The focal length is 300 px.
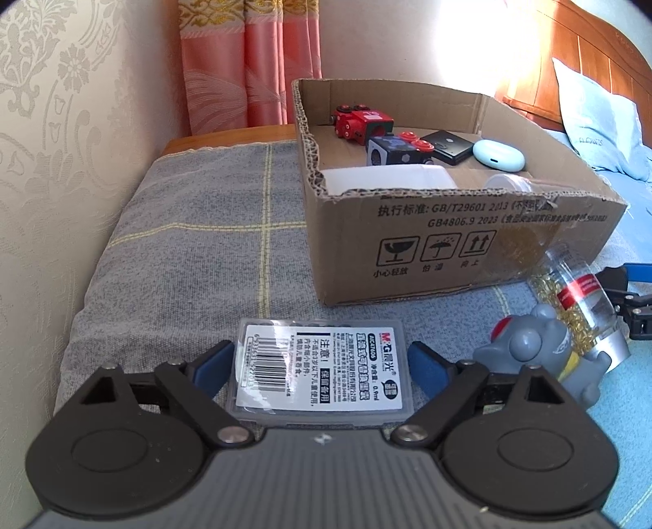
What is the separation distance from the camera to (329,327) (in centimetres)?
16.3

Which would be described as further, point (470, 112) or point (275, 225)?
point (470, 112)

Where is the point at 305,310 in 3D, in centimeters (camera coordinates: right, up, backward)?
(-1.0, -2.1, -17.2)

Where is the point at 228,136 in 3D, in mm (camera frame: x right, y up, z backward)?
(-116, 170, -336)

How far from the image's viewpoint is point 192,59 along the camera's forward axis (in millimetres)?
332

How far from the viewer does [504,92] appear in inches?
30.18

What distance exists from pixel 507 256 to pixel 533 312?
4.4 cm

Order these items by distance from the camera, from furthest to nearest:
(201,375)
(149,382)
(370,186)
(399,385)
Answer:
(370,186)
(399,385)
(201,375)
(149,382)

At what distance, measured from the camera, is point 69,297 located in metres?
0.167

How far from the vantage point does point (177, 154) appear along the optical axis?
30.2cm

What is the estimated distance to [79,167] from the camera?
0.179 meters

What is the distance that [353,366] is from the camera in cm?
14.7

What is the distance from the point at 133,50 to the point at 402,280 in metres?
0.370

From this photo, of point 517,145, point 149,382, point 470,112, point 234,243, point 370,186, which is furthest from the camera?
point 470,112

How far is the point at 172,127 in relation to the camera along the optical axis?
1.211 ft

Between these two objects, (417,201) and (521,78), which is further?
(521,78)

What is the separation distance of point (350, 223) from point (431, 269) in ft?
0.200

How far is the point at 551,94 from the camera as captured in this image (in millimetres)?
703

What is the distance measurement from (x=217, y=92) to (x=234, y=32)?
9.7 cm

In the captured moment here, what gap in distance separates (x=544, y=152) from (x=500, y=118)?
0.088 m

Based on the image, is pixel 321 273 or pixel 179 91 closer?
pixel 321 273

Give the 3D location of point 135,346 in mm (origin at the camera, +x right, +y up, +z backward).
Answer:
(-104, -40, -142)
